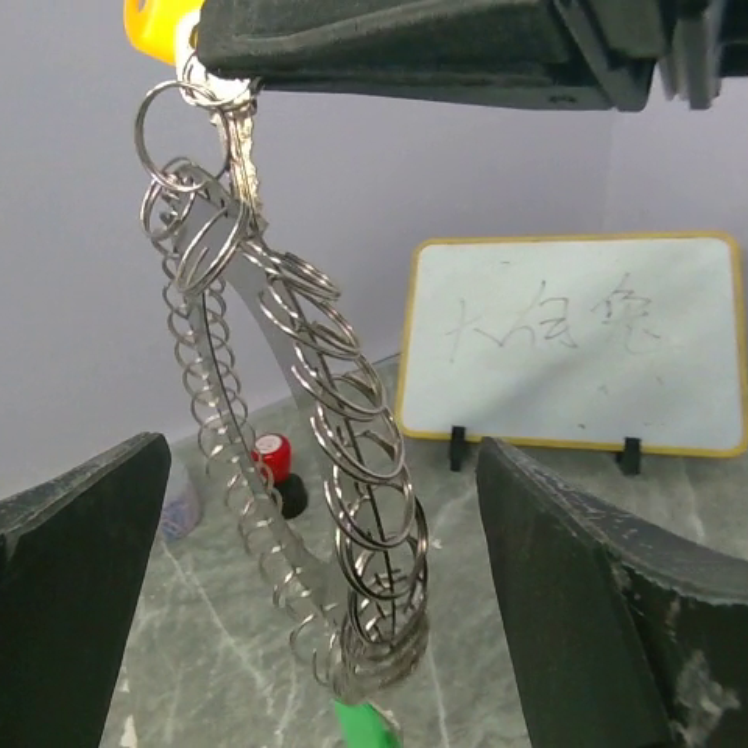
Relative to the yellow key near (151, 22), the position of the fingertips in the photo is lower.
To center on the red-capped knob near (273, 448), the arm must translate left.
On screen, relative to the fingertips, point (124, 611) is lower.
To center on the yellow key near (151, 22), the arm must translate left.
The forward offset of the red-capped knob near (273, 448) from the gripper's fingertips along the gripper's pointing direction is 21 cm.
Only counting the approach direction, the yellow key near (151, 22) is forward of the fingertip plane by 8 cm.
